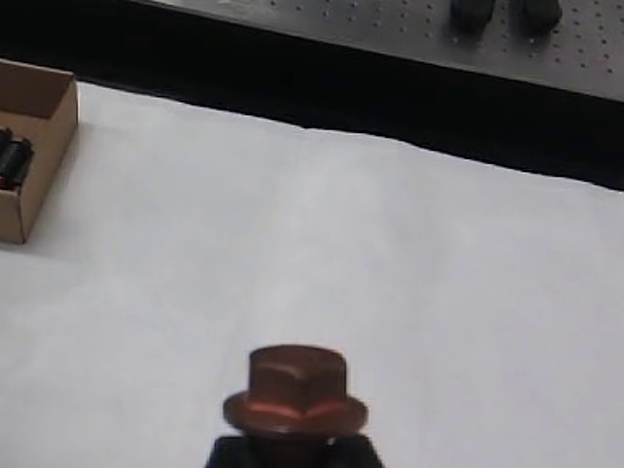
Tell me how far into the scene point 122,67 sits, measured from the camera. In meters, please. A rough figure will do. 0.76
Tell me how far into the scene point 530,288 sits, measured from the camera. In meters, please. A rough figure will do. 0.62
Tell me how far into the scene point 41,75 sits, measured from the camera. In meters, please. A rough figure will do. 0.64
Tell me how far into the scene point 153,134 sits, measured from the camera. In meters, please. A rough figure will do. 0.68
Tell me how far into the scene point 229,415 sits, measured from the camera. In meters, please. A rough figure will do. 0.11
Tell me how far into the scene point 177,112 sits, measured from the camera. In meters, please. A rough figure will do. 0.70
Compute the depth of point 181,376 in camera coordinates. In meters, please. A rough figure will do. 0.52
